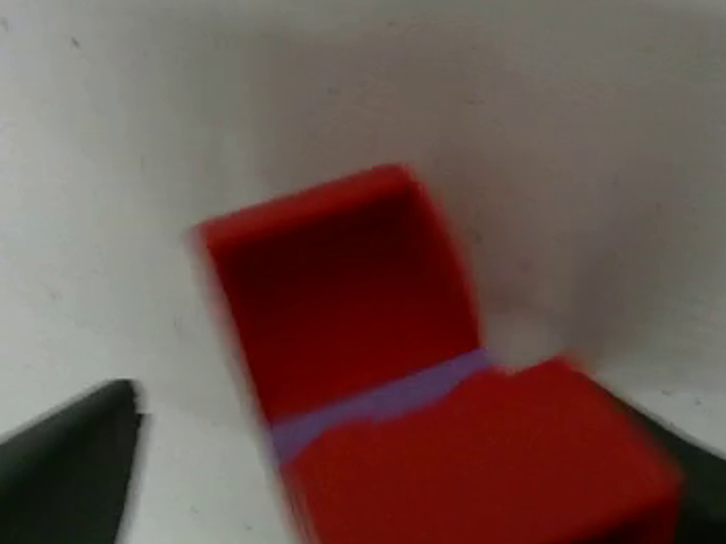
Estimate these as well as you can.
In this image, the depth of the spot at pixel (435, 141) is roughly 0.136 m.
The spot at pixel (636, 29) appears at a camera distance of 0.115 m.
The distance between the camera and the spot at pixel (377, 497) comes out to 0.091 m.
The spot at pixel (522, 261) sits 0.143 m from the camera.
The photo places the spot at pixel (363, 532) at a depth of 0.088 m.
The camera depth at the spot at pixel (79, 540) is 0.114 m.
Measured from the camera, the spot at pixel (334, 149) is 0.144 m away.
